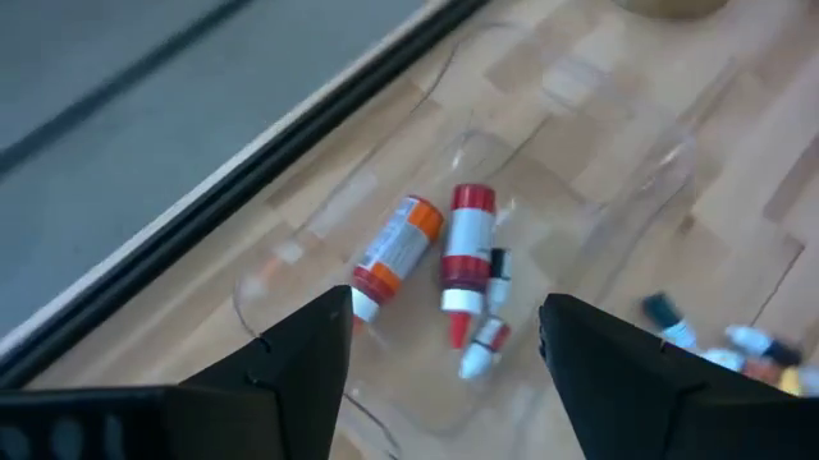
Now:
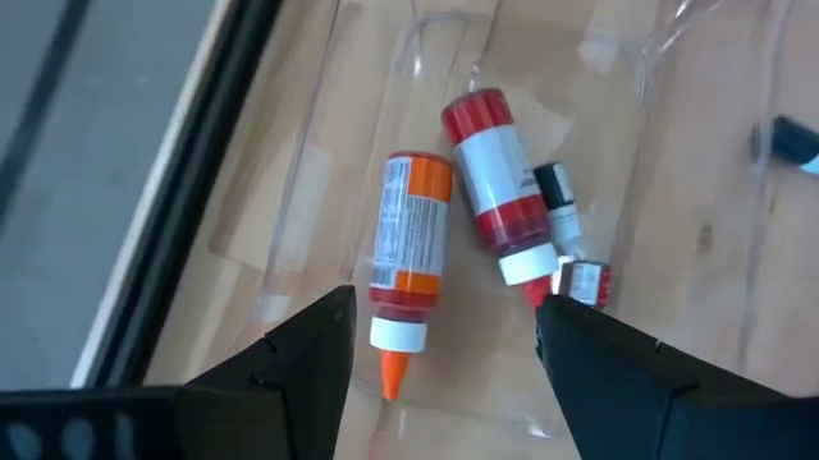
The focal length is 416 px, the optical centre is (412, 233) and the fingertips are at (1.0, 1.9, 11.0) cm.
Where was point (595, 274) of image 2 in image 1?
[496, 326]
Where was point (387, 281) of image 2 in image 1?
[367, 264]
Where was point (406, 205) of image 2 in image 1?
[402, 225]
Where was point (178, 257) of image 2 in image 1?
[234, 205]
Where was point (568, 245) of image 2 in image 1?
[491, 303]
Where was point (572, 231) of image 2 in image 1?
[498, 297]
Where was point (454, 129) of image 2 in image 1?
[456, 199]
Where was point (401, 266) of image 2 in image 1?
[380, 259]
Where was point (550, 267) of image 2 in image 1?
[473, 309]
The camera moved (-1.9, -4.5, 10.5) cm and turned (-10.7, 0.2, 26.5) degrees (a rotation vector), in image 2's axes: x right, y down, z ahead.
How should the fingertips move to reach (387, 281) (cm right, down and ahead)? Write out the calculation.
Match in image 1: (367, 264)
Lens distortion: small
With the camera's turn undone = (367, 264) rotated by (10.7, -0.2, -26.5) degrees = (366, 206)
Shift in y = 206 − 281 = -75 px
Pixels from centre = 206 − 233 = -27 px
Depth = (focal length × move down − pixels from centre × move ahead) ÷ shift = (416 × (-4.5) − (-27) × 10.5) ÷ (-75) = (-1872 − (-283.5)) ÷ (-75) = -1588.5 ÷ (-75) = 21.2 cm
Right of the camera = (x − centre x) × depth ÷ focal length = (387 − 412) × 21.2 ÷ 416 = -1.3 cm
Down from the camera = (y − centre y) × depth ÷ focal length = (281 − 233) × 21.2 ÷ 416 = 2.4 cm
From the fingertips = (right, down, depth) − fingertips = (-1.3, 2.4, 21.2) − (1.0, 1.9, 11.0) = (-2.3, 0.5, 10.2) cm
Would closing now pinch that exact spot? no
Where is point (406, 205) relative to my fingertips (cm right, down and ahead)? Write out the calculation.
Match in image 1: (402, 225)
Lens distortion: small
With the camera's turn undone = (402, 225) rotated by (10.7, -0.2, -26.5) degrees = (380, 155)
Shift in y = 155 − 205 = -50 px
Pixels from centre = 155 − 233 = -78 px
Depth = (focal length × move down − pixels from centre × move ahead) ÷ shift = (416 × (-4.5) − (-78) × 10.5) ÷ (-50) = (-1872 − (-819)) ÷ (-50) = -1053 ÷ (-50) = 21.1 cm
Right of the camera = (x − centre x) × depth ÷ focal length = (406 − 412) × 21.1 ÷ 416 = -0.3 cm
Down from the camera = (y − centre y) × depth ÷ focal length = (205 − 233) × 21.1 ÷ 416 = -1.4 cm
From the fingertips = (right, down, depth) − fingertips = (-0.3, -1.4, 21.1) − (1.0, 1.9, 11.0) = (-1.3, -3.3, 10.1) cm
Would closing now pinch that exact spot? no
